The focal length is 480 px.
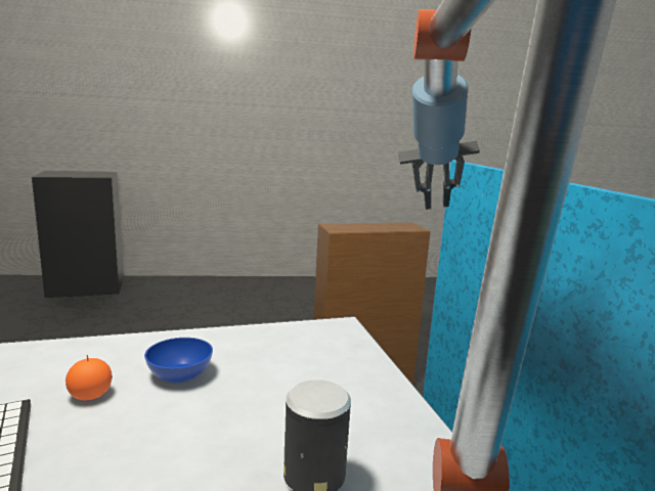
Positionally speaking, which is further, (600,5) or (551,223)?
(551,223)

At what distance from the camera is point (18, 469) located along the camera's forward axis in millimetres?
543

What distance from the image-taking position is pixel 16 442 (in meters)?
0.584

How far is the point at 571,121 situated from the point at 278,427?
1.763 feet

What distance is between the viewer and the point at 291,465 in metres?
0.541

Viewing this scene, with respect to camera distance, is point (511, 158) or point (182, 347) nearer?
point (511, 158)

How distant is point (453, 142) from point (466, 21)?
0.201 m

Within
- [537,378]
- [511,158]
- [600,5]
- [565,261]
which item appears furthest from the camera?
[537,378]

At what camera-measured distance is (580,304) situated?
0.695 m

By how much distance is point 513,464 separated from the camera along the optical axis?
0.848 m

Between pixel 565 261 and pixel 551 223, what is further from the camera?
pixel 565 261

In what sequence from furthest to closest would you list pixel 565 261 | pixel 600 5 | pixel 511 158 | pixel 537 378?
1. pixel 537 378
2. pixel 565 261
3. pixel 511 158
4. pixel 600 5

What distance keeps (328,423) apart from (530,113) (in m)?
0.371

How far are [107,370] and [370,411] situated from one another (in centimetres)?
38.7

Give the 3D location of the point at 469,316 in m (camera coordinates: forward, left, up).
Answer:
(0.966, -0.284, -0.142)

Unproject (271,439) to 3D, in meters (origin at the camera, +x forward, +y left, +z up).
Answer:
(0.636, 0.074, -0.256)

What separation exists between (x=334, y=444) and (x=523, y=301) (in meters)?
0.287

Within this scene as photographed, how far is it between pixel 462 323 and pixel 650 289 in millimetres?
431

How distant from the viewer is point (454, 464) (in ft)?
1.398

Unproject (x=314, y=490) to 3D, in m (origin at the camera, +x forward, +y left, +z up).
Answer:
(0.535, 0.014, -0.272)

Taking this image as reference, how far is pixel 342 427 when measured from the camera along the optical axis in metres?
0.528

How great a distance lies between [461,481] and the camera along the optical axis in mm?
421

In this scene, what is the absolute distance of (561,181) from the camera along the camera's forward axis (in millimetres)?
307
